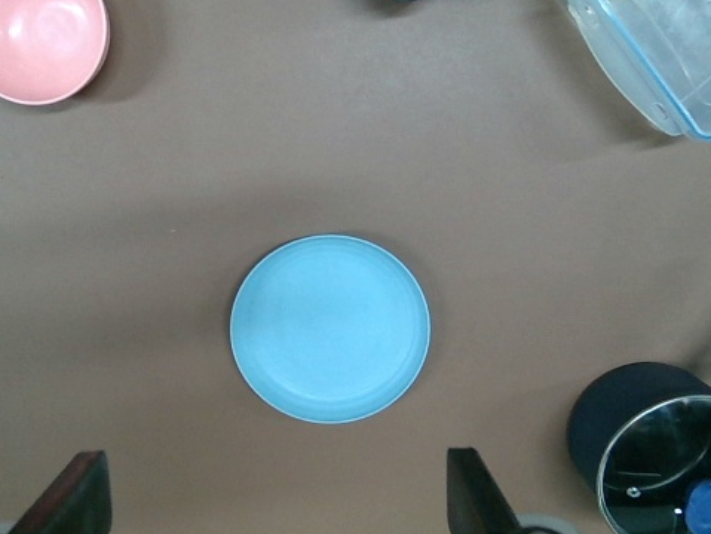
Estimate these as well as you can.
Question: Does the spot at pixel (441, 423) appear deeper in the image than the spot at pixel (69, 122)?
[A] Yes
[B] No
Answer: A

Question: I'd like the distance from the camera to the spot at pixel (193, 444).
[A] 624 millimeters
[B] 289 millimeters
Answer: A

Question: What depth would a depth sensor at the camera report for the blue plate at (330, 330)?
[A] 1247 millimeters
[B] 284 millimeters
[C] 595 millimeters
Answer: C

Question: How far is it from the spot at pixel (69, 122) over to the blue plate at (330, 330)?
[A] 330 millimeters
[B] 167 millimeters
Answer: A

Question: Does the spot at pixel (63, 337) fall at a range of less than 900 millimeters from the camera?
[A] No
[B] Yes
Answer: B

